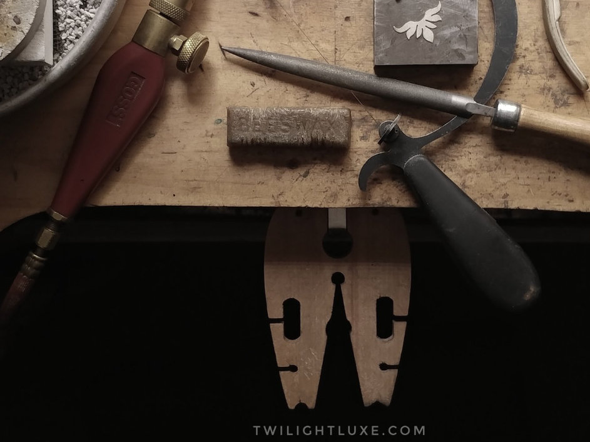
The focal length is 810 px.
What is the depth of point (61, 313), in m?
0.601
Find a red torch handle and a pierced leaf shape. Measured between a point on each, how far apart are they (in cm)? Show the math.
Red torch handle: pixel (110, 121), depth ≈ 50.9 cm
Pierced leaf shape: pixel (422, 25), depth ≈ 50.9 cm
Gap in the image plane ≈ 20.5 cm
Depth gap = 50.9 - 50.9 = 0.0 cm
Distance = sqrt(gap in the image plane^2 + depth gap^2) = sqrt(20.5^2 + 0.0^2) = 20.5 cm
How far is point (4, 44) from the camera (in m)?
0.460
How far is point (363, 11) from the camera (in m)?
0.525
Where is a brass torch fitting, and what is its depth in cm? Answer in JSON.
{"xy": [171, 3], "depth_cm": 50.2}
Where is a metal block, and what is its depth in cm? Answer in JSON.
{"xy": [424, 10], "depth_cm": 50.9}
